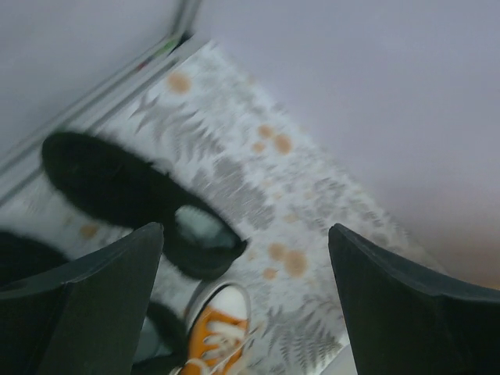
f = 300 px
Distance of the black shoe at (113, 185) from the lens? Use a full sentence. The depth of the black shoe at (113, 185) is 0.355 m.
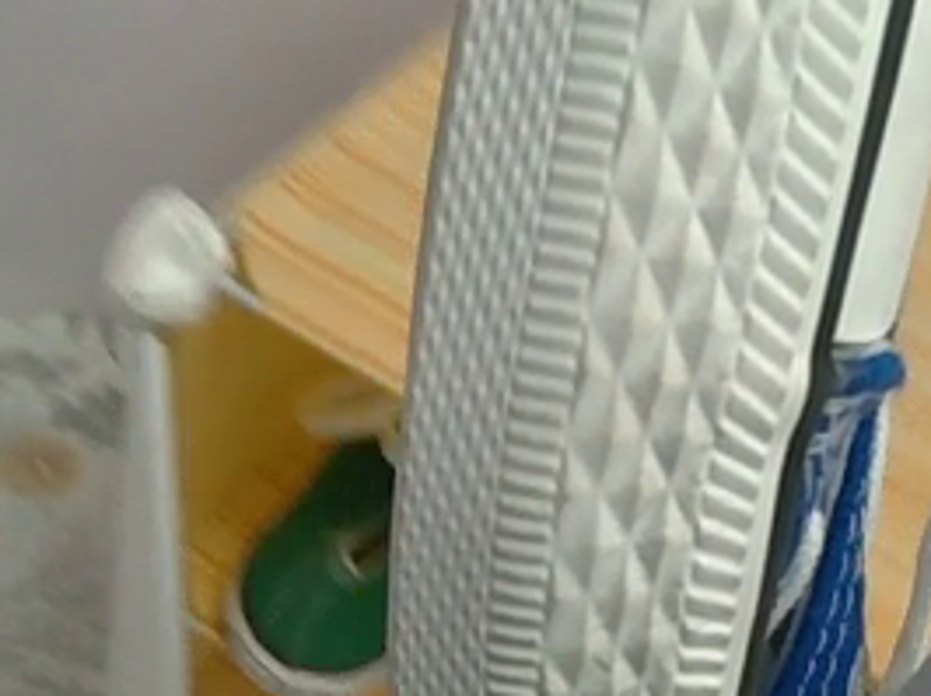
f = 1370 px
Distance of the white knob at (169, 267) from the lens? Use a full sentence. The depth of the white knob at (169, 267) is 0.348 m.
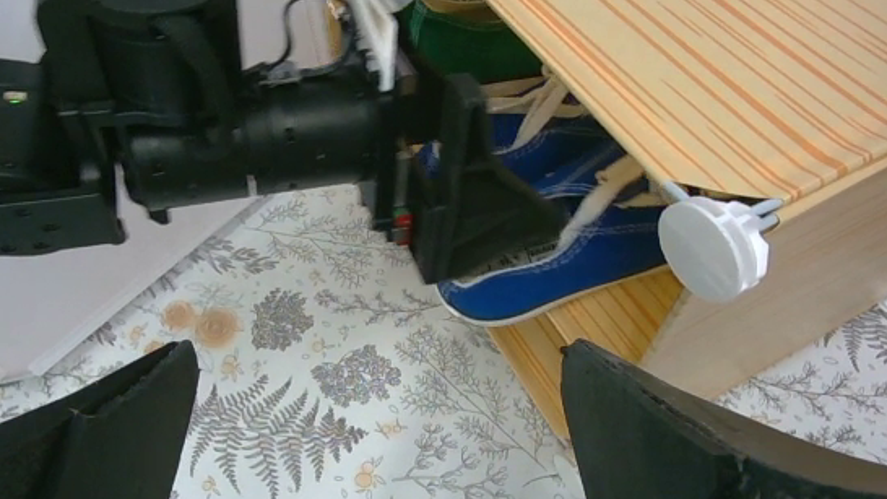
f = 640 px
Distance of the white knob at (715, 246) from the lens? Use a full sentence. The depth of the white knob at (715, 246) is 0.198 m.
